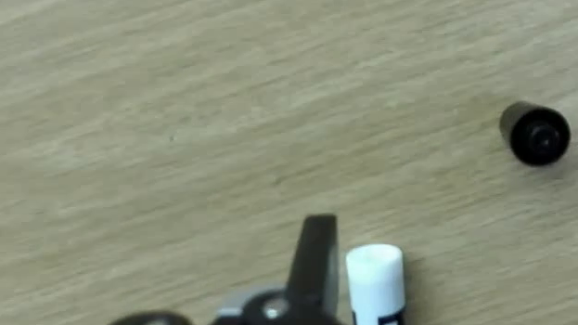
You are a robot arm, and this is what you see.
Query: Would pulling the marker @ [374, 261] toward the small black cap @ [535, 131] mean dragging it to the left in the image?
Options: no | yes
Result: no
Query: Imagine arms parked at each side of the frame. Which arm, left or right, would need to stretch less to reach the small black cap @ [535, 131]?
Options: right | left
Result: right
